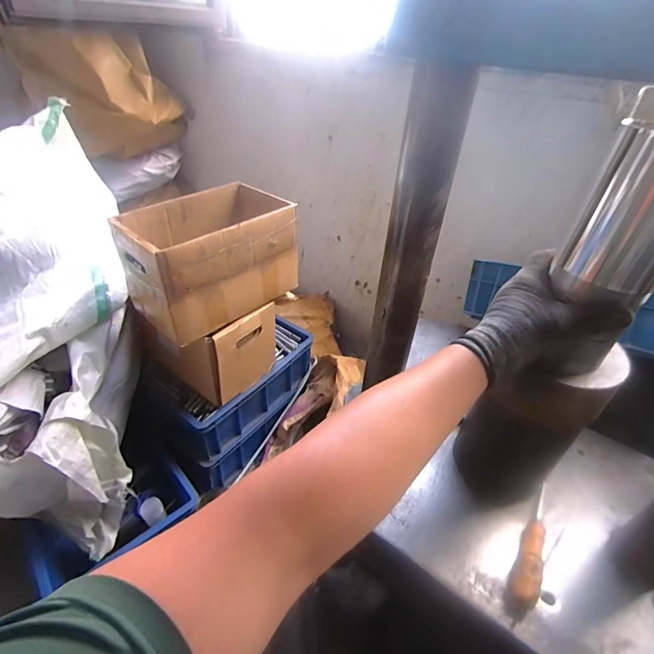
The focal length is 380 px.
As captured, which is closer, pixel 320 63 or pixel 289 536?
pixel 289 536

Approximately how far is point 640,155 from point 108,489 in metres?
0.941

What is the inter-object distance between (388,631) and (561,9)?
3.085ft

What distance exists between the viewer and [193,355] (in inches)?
33.29

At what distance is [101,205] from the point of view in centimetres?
105.6

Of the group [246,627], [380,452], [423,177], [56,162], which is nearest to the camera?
[246,627]

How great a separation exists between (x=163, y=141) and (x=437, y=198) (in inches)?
49.99

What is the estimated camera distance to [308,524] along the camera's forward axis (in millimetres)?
256

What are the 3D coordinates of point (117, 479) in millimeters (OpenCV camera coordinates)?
(-416, 298, 766)

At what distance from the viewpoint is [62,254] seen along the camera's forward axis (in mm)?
726

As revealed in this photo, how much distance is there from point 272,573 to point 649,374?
87.8cm

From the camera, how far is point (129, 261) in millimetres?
679

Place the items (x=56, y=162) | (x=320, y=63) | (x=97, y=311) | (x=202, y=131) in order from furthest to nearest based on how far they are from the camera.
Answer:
(x=202, y=131), (x=320, y=63), (x=56, y=162), (x=97, y=311)

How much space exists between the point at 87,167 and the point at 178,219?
0.439m

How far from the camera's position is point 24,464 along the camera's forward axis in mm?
612

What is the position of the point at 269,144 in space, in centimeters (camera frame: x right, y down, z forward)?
(-19.3, -61.8, 125.7)

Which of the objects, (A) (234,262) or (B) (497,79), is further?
(B) (497,79)

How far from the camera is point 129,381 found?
87.0 centimetres

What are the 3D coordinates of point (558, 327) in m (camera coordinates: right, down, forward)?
(0.221, -0.001, 0.369)

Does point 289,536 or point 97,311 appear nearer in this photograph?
point 289,536

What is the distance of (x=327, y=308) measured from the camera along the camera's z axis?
1.338 metres

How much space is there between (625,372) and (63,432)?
0.798 meters

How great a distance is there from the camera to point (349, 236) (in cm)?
124.8
